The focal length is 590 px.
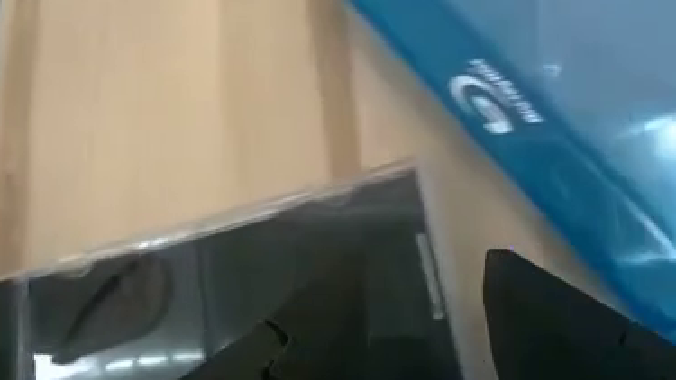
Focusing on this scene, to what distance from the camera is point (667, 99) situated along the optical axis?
0.13 meters

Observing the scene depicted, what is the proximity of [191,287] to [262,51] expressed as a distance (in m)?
0.07

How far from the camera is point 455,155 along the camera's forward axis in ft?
0.49

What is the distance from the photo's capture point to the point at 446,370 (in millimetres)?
137

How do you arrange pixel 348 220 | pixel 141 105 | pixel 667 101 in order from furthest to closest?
pixel 141 105 → pixel 348 220 → pixel 667 101

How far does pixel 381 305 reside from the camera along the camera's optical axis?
0.479 ft

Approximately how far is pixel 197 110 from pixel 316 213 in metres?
0.06

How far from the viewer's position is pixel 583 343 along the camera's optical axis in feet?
0.22

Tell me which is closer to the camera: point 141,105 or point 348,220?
point 348,220

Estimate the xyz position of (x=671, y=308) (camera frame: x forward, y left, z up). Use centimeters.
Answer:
(12.0, -7.1, -2.5)

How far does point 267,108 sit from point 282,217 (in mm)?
34

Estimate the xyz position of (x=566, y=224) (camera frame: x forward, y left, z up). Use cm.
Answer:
(12.9, -5.1, -0.8)

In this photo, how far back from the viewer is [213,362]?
6.7cm

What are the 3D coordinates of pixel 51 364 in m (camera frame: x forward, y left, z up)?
(0.174, 0.082, -0.050)

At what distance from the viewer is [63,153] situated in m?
0.20

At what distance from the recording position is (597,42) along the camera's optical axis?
0.437 ft

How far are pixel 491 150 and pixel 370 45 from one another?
52mm

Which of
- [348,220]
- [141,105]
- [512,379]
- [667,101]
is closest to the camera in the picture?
[512,379]

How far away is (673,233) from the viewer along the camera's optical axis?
0.12 metres

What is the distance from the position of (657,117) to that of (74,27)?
0.618ft

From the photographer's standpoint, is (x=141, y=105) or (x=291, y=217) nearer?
(x=291, y=217)

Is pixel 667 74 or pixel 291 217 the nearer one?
pixel 667 74

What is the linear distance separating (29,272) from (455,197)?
13.1 centimetres
